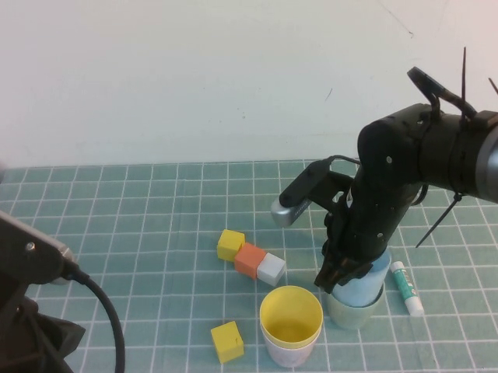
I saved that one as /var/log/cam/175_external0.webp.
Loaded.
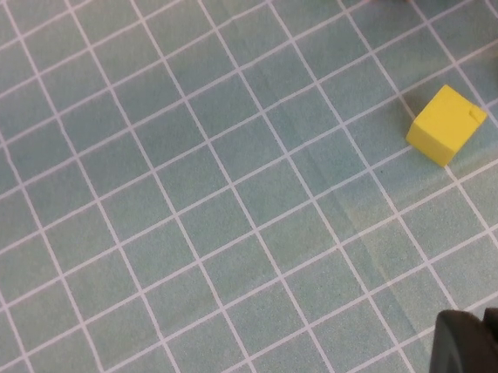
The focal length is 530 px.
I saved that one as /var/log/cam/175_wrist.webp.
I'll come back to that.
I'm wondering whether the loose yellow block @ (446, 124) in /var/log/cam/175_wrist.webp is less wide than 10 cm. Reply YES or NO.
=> YES
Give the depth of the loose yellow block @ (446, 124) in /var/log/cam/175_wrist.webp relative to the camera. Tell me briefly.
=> Around 35.7 cm.
